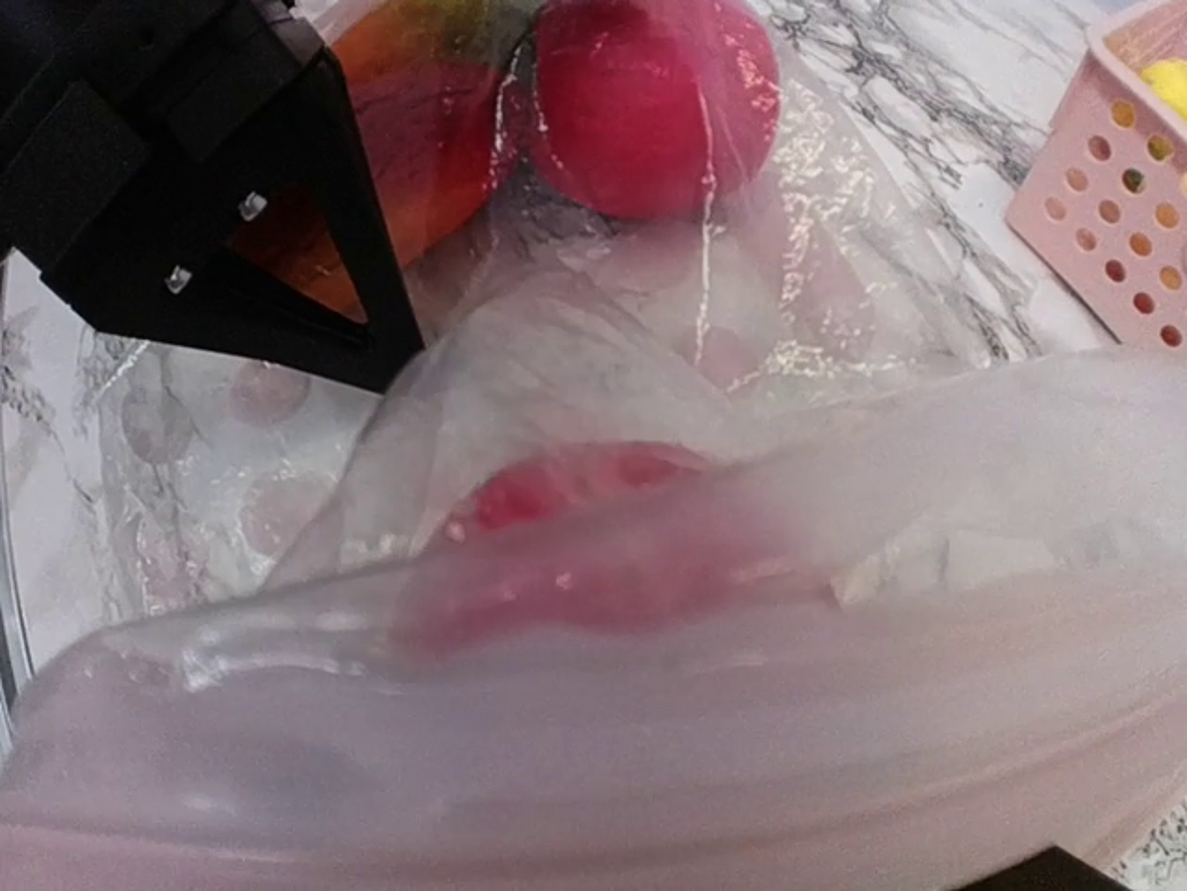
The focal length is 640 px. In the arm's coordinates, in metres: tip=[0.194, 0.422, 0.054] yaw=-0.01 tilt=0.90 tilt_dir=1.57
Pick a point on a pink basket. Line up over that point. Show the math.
Pink basket: at (1098, 208)
Going straight down, the gripper lands at: (593, 748)
Error right in the image ~ 0.164 m
Error up in the image ~ 0.136 m
Image right, in the arm's axes = (cos(yaw), sin(yaw)) = (cos(-0.01), sin(-0.01)) = (1.000, -0.010)
Image up, in the arm's axes = (-sin(yaw), cos(yaw)) = (0.010, 1.000)
Move = error right * image right + error up * image up = 0.164 * (1.000, -0.010) + 0.136 * (0.010, 1.000) = (0.165, 0.134) m
New position = tip + move = (0.194, 0.422) + (0.165, 0.134) = (0.359, 0.556) m
Length of the move = sqrt(0.165**2 + 0.134**2) = 0.213 m
Lined up already (within 0.02 m)? 0.213 >= 0.02, so no
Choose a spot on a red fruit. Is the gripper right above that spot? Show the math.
Red fruit: at (657, 91)
Going straight down, the gripper lands at: (593, 748)
Error right in the image ~ 0.018 m
Error up in the image ~ 0.144 m
Image right, in the arm's axes = (cos(yaw), sin(yaw)) = (cos(-0.01), sin(-0.01)) = (1.000, -0.010)
Image up, in the arm's axes = (-sin(yaw), cos(yaw)) = (0.010, 1.000)
Move = error right * image right + error up * image up = 0.018 * (1.000, -0.010) + 0.144 * (0.010, 1.000) = (0.019, 0.144) m
New position = tip + move = (0.194, 0.422) + (0.019, 0.144) = (0.213, 0.566) m
Length of the move = sqrt(0.019**2 + 0.144**2) = 0.145 m
Lined up (within 0.02 m)? 0.145 >= 0.02, so no
